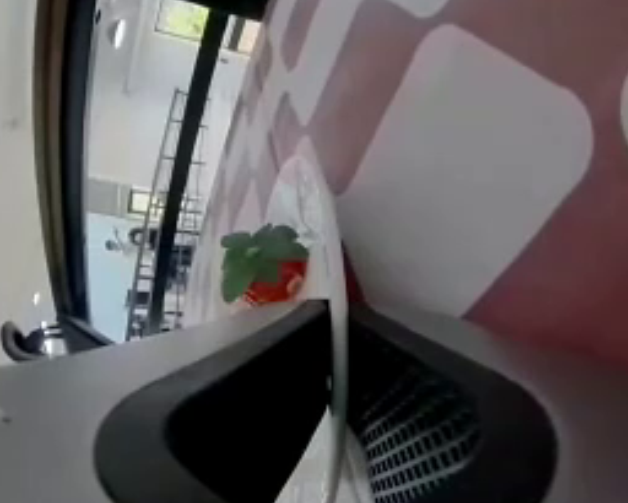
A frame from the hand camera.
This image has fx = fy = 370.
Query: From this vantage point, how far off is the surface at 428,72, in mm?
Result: Approximately 105 millimeters.
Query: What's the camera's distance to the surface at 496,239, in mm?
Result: Looks like 85 millimeters.
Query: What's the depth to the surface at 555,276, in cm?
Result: I'd estimate 7.1 centimeters.
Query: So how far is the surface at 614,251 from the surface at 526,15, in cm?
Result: Just about 5.8 centimeters.
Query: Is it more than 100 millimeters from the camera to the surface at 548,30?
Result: No.
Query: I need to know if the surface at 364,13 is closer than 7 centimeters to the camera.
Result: No.
